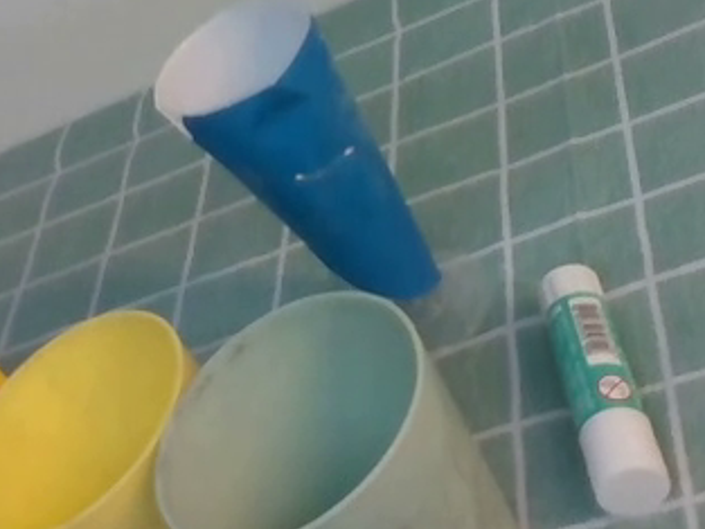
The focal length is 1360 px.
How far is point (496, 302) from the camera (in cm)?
44.3
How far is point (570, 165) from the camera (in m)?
0.474
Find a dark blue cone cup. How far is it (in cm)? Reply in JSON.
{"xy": [251, 86], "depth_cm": 40.9}
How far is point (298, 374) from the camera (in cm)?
37.3
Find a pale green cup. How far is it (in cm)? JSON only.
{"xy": [320, 464], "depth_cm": 38.2}
